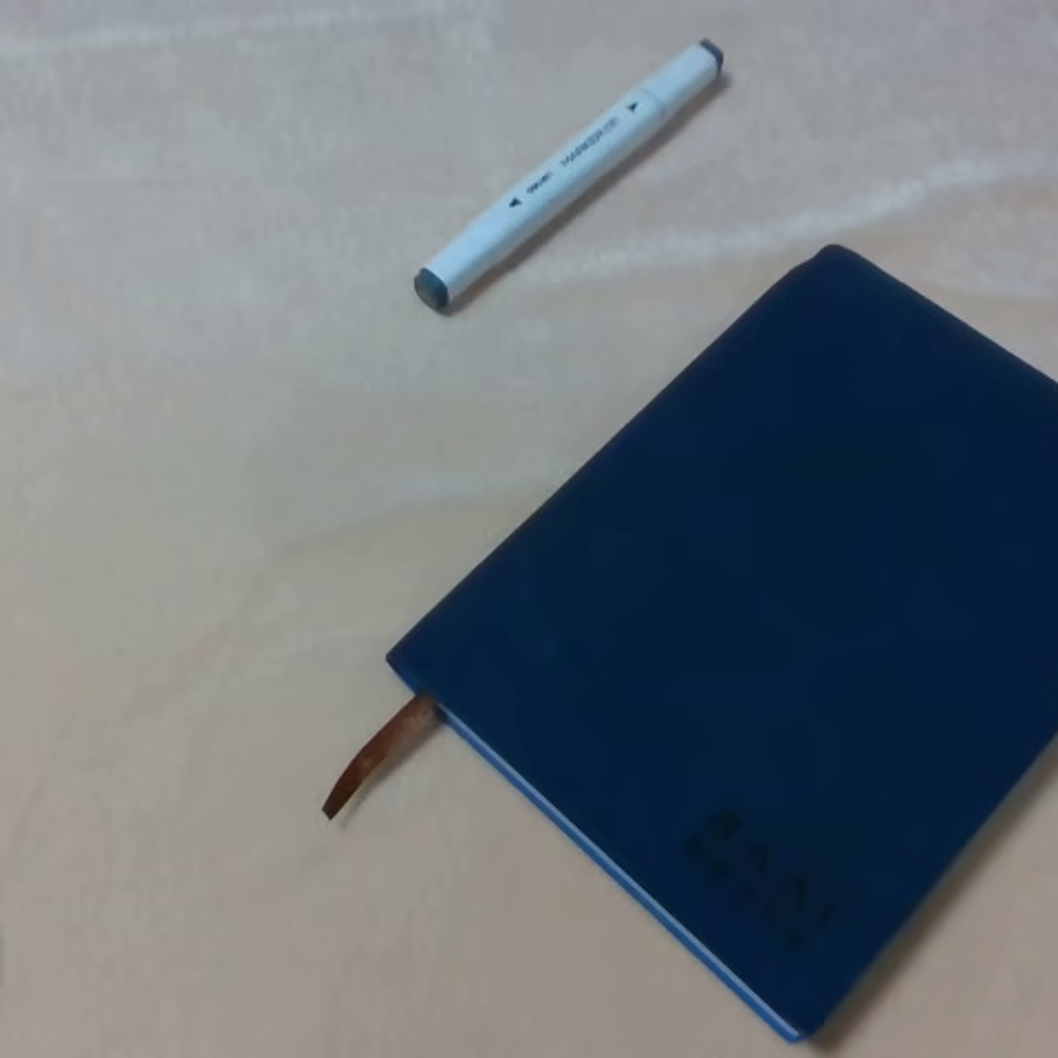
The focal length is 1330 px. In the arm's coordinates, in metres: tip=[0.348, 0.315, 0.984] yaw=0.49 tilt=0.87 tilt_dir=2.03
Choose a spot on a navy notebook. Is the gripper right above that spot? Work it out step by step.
Navy notebook: at (787, 638)
Where the gripper would land: below the image
Error right in the image ≈ 0.093 m
Error up in the image ≈ 0.118 m
Image right, in the arm's axes = (cos(yaw), sin(yaw)) = (cos(0.49), sin(0.49)) = (0.882, 0.471)
Image up, in the arm's axes = (-sin(yaw), cos(yaw)) = (-0.471, 0.882)
Move = error right * image right + error up * image up = 0.093 * (0.882, 0.471) + 0.118 * (-0.471, 0.882) = (0.026, 0.148) m
Goal = tip + move = (0.348, 0.315) + (0.026, 0.148) = (0.374, 0.463) m
Length of the move = sqrt(0.026^2 + 0.148^2) = 0.150 m
Lined up (within 0.02 m)? 0.150 >= 0.02, so no
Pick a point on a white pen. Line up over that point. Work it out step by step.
White pen: at (627, 126)
Where the gripper would land: below the image
Error right in the image ≈ 0.059 m
Error up in the image ≈ 0.313 m
Image right, in the arm's axes = (cos(yaw), sin(yaw)) = (cos(0.49), sin(0.49)) = (0.882, 0.471)
Image up, in the arm's axes = (-sin(yaw), cos(yaw)) = (-0.471, 0.882)
Move = error right * image right + error up * image up = 0.059 * (0.882, 0.471) + 0.313 * (-0.471, 0.882) = (-0.095, 0.304) m
Goal = tip + move = (0.348, 0.315) + (-0.095, 0.304) = (0.253, 0.619) m
Length of the move = sqrt((-0.095)^2 + 0.304^2) = 0.318 m
Lined up already (within 0.02 m)? 0.318 >= 0.02, so no
